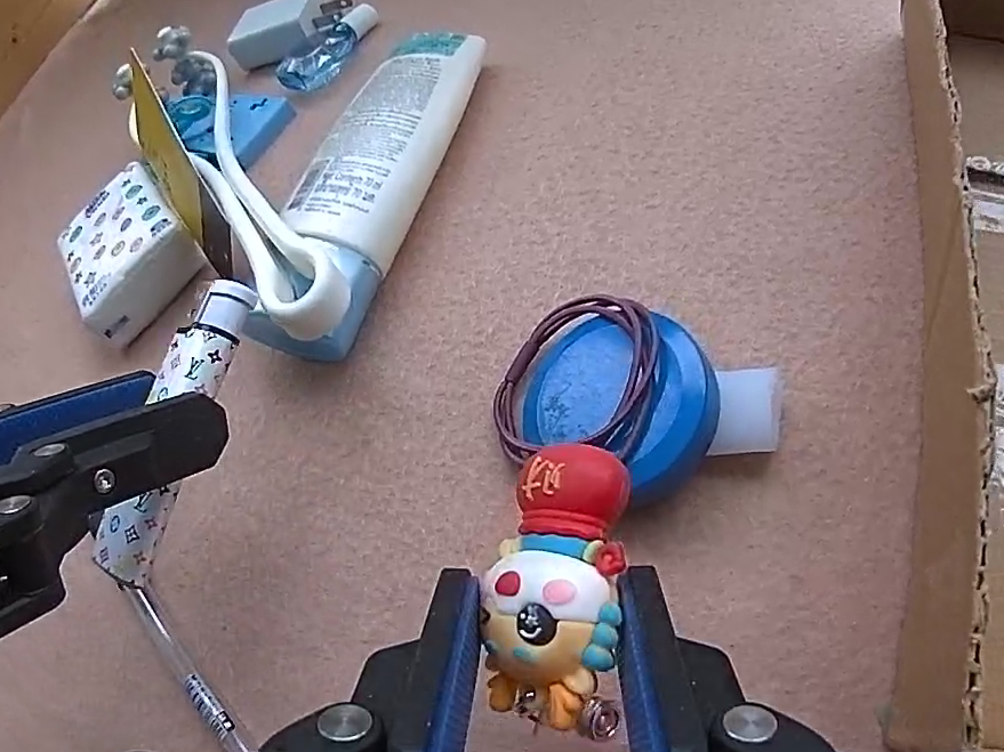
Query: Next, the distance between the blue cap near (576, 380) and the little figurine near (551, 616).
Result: 0.08 m
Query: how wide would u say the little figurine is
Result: 0.02 m
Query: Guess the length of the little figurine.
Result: 0.05 m
